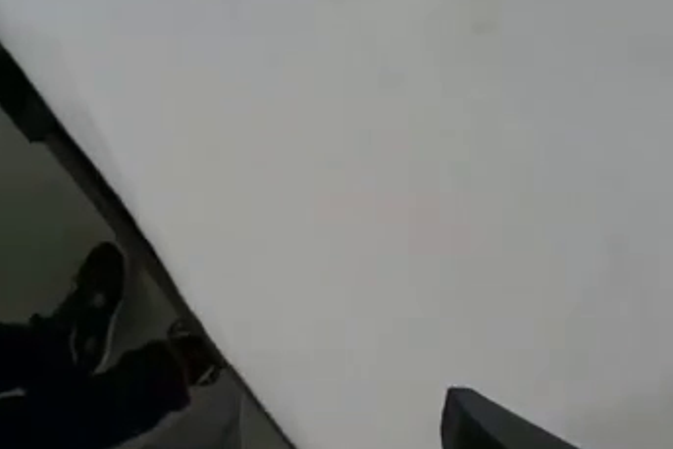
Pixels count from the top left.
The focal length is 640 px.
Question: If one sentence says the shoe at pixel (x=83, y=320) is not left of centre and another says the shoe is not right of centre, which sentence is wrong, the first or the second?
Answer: the first

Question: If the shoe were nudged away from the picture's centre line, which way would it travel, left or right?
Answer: left

